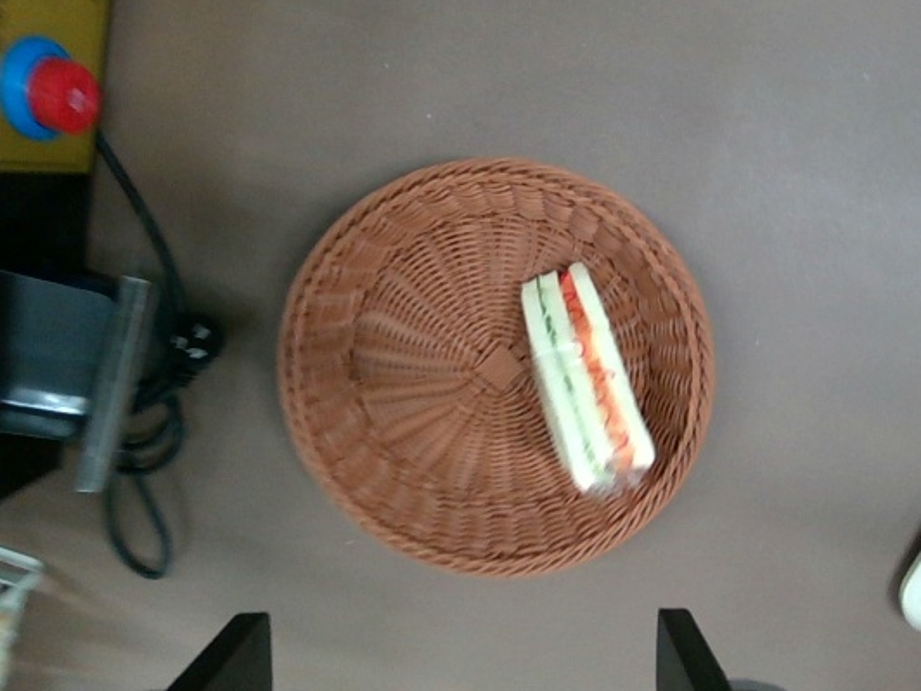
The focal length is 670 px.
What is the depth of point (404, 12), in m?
0.444
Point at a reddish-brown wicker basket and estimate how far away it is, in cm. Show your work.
Location: (409, 397)
Edge pixels: (346, 214), (649, 518)
Size in the image = √((649 - 346)² + (518 - 214)²) = 429 px
Real size ≈ 28.8 cm
Depth = focal length × real size / size in the image = 670 × 28.8 / 429 = 45.0 cm
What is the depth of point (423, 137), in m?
0.462
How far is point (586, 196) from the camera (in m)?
0.420
